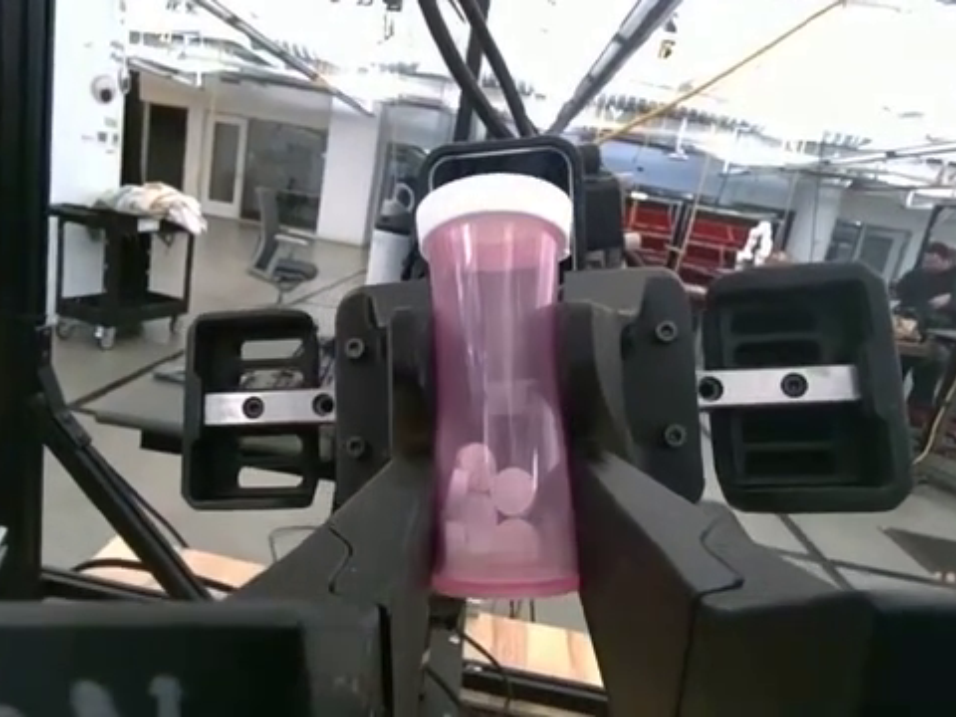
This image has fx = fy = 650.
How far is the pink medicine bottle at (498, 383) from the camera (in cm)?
10.2
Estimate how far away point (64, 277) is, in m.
4.148
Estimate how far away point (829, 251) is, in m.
5.153
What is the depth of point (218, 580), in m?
0.710
